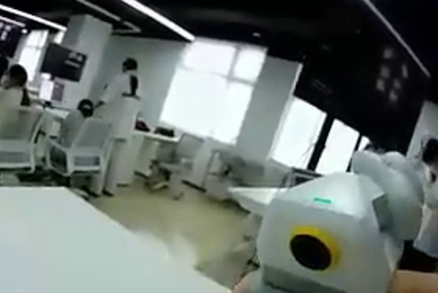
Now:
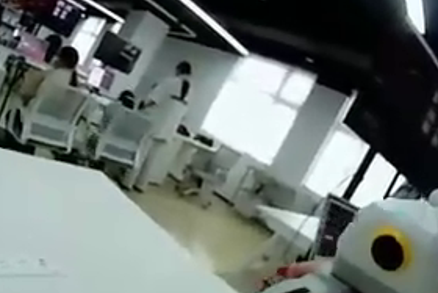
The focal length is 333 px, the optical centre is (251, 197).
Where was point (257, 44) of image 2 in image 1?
[202, 28]
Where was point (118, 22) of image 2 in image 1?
[60, 31]
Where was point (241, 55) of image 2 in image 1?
[188, 41]
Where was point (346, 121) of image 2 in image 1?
[296, 92]
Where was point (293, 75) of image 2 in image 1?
[242, 53]
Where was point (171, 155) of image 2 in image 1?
[134, 153]
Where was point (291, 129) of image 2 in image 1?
[249, 105]
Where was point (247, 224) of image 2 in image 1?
[223, 207]
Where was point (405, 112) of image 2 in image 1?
[357, 73]
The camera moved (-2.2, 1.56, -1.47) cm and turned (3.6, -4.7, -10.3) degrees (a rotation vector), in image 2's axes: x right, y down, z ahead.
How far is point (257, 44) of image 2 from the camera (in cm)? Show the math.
In image 1: (202, 28)
Lens distortion: too large to triangulate
Depth by eye ≈ 542.7 cm
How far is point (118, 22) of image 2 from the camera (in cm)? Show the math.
In image 1: (60, 31)
Lens distortion: too large to triangulate
Depth by eye ≈ 567.8 cm
